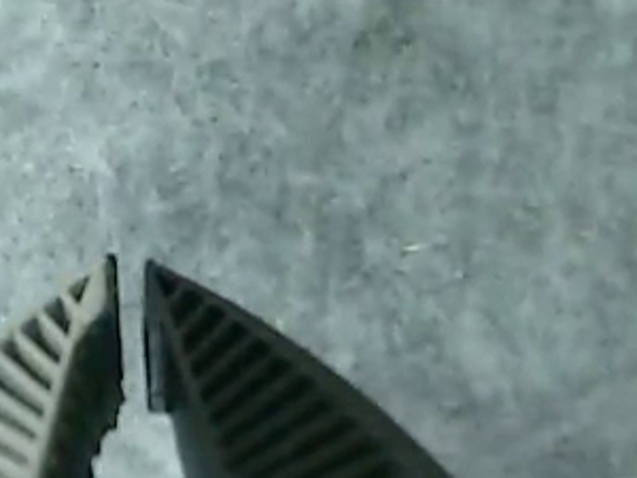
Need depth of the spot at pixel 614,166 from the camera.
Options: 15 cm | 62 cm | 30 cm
15 cm
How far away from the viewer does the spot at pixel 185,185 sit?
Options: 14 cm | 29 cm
14 cm
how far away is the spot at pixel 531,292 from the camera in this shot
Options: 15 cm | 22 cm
15 cm
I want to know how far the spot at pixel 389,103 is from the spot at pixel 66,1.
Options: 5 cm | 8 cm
5 cm
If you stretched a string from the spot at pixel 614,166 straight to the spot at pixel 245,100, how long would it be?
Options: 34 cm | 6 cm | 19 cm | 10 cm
6 cm
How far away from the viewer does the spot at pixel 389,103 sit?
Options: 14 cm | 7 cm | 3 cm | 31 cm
14 cm
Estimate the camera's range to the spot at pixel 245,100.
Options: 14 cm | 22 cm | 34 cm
14 cm
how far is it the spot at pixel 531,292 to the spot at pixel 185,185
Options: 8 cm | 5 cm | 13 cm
5 cm
